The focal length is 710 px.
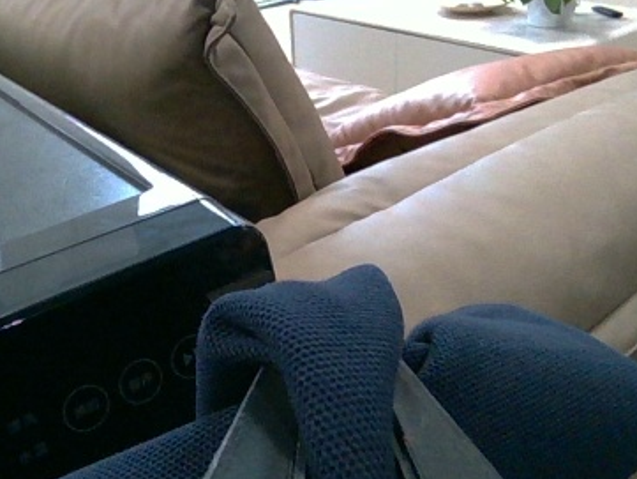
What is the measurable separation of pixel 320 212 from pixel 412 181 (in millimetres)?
102

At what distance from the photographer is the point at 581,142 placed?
0.671 metres

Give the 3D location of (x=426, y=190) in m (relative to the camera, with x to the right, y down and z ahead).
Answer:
(0.091, -0.043, 0.616)

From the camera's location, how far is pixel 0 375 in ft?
0.771

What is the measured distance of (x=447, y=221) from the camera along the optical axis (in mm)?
553

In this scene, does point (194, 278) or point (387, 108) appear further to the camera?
point (387, 108)

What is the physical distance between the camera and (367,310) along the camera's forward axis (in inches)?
3.59

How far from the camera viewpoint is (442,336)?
4.40 inches

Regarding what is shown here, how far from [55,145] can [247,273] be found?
0.173 metres

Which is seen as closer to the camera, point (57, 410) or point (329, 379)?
point (329, 379)

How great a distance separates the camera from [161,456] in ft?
0.312

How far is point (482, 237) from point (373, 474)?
1.572 feet

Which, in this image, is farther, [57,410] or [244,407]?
[57,410]

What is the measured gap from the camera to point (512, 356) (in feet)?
0.364

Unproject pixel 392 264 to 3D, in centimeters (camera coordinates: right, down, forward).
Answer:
(5.1, 1.7, 50.7)

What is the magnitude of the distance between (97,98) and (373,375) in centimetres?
68.9

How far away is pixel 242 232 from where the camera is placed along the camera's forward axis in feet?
0.968

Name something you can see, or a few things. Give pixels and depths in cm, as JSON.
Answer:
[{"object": "clothes", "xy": [519, 409], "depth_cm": 10.7}]
